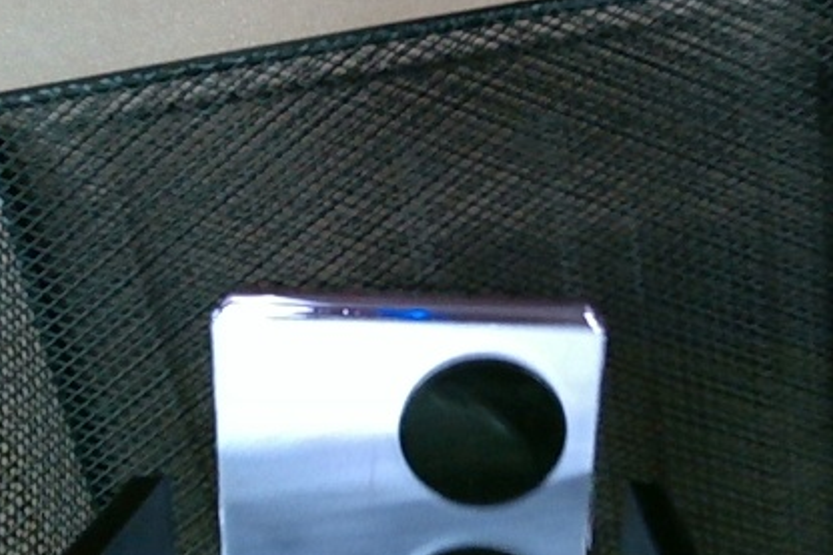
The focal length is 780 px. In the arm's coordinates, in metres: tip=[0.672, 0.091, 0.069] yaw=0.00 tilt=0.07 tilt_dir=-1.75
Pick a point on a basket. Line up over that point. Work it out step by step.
Basket: at (803, 171)
Spot straight below the gripper: (404, 501)
Gap right in the picture ~ 0.113 m
Gap up in the picture ~ 0.060 m
Picture right, in the arm's axes = (cos(yaw), sin(yaw)) = (cos(0.00), sin(0.00)) = (1.000, 0.000)
Picture up, in the arm's axes = (-sin(yaw), cos(yaw)) = (0.000, 1.000)
Move = gap right * picture right + gap up * picture up = 0.113 * (1.000, 0.000) + 0.060 * (0.000, 1.000) = (0.113, 0.060) m
New position = tip + move = (0.672, 0.091) + (0.113, 0.060) = (0.785, 0.151) m
Distance to move = sqrt(0.113**2 + 0.060**2) = 0.128 m
Lined up to begin with (within 0.02 m)? 0.128 >= 0.02, so no
